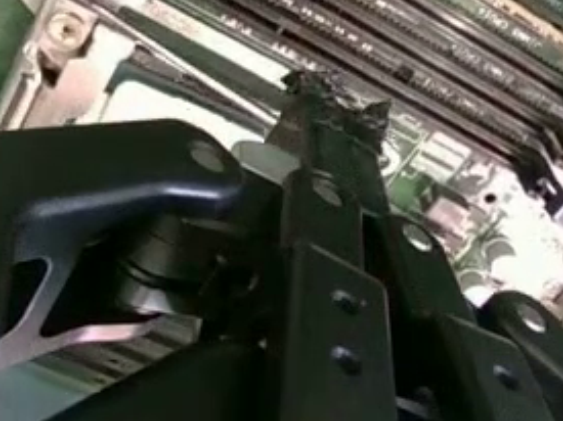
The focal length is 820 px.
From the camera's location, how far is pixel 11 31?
0.184m

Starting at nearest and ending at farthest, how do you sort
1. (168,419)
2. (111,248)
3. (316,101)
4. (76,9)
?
(168,419) < (111,248) < (316,101) < (76,9)

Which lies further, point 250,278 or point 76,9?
point 76,9

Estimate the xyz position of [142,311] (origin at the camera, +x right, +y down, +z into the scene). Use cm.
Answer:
(-1.9, 1.3, 10.8)

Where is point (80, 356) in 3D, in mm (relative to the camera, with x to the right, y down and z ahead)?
(-59, 43, 239)

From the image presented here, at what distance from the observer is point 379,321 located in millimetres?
92

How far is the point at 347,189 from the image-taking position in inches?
4.87

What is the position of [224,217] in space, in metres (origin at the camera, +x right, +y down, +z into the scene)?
(-0.008, 0.001, 0.111)

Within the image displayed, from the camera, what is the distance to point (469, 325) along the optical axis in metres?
0.100

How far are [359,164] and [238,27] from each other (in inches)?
2.29

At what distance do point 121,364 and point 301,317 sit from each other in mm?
169

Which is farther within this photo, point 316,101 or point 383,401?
point 316,101

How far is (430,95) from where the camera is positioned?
193mm

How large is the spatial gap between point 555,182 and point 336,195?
9.4 cm

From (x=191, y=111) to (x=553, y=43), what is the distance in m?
0.084

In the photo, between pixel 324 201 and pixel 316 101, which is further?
pixel 316 101

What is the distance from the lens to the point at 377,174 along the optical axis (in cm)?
14.1

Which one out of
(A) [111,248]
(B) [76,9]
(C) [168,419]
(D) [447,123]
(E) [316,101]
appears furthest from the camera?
(D) [447,123]

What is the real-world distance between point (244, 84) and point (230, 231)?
0.284 ft

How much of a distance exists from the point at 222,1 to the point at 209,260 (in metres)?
0.087

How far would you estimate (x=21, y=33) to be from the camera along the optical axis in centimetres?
18.5

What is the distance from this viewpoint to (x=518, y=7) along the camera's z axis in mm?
178

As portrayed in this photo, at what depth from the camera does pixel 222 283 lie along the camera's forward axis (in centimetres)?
10.9
